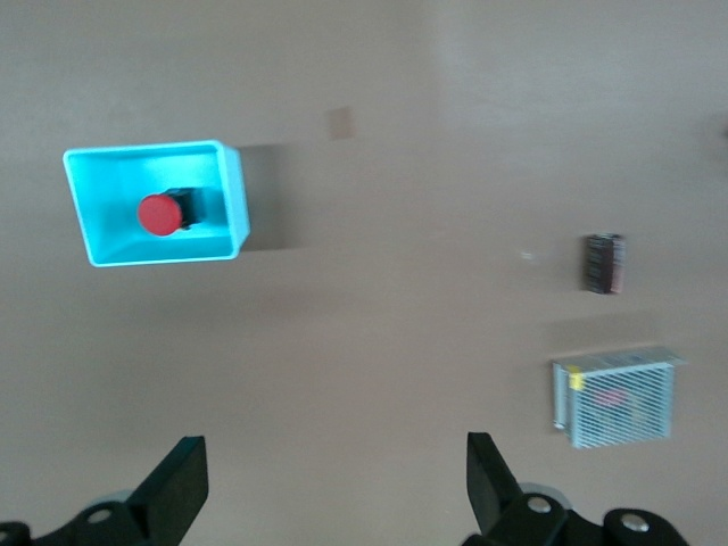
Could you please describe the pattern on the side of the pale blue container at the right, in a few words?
Rows of narrow slots
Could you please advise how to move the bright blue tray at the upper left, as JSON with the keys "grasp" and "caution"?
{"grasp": "hold it gently by one rim", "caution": "keep it level so that its contents do not slide or fall out"}
Need the farther of the point at (42, 63) and the point at (110, 361) from the camera.
point at (110, 361)
How far is the red button at (160, 213) from me, looking through this camera in centimeters? Leave out the unit.
39.8
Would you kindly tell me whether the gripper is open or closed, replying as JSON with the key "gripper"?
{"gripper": "open"}
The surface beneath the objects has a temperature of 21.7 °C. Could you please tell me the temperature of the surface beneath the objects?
The surface beneath the objects is at 21.7 °C.
What's the camera depth reading for the point at (571, 118) in centimeters? Leave out the unit.
44.1
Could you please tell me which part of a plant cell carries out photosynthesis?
Photosynthesis takes place in the chloroplasts.
